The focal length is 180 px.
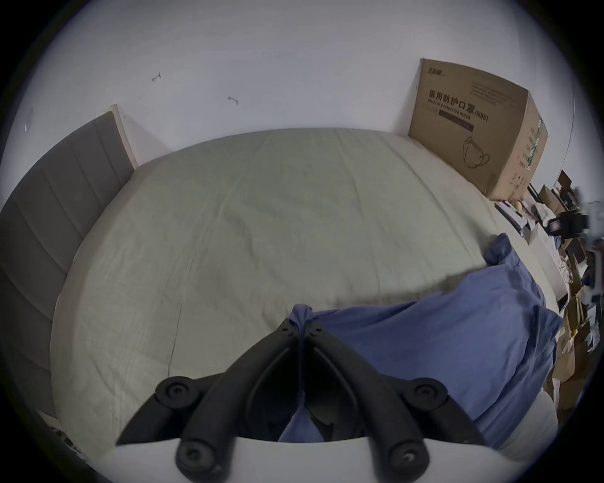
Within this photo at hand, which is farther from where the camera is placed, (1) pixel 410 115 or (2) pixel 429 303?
(1) pixel 410 115

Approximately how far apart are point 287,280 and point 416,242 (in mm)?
226

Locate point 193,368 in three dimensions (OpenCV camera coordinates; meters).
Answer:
(-0.126, 0.146, 0.148)

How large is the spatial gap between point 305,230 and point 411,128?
1.009 meters

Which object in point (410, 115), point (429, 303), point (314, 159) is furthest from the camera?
point (410, 115)

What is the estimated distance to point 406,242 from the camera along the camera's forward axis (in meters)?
0.270

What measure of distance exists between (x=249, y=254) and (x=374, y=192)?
0.951 feet

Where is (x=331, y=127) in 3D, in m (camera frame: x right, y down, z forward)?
(0.136, -0.534, 0.717)

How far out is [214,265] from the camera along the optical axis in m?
0.241

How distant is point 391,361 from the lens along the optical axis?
153mm

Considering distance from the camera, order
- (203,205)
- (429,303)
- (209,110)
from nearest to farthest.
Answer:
(429,303) → (203,205) → (209,110)

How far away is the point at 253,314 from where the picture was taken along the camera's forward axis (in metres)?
0.198

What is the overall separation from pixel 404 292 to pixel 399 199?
0.744 feet

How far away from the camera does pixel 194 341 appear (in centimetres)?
17.0

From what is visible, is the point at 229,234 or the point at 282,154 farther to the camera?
the point at 282,154

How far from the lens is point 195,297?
0.208 meters

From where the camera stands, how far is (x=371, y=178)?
40.2 centimetres

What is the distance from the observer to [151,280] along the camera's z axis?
0.219m

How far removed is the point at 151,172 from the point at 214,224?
0.545 m

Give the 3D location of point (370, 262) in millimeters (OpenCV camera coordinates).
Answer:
(98, 30, 245)

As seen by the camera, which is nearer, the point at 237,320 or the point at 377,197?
the point at 237,320

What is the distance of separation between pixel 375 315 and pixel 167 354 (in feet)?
0.871

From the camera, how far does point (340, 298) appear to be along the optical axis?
0.211m
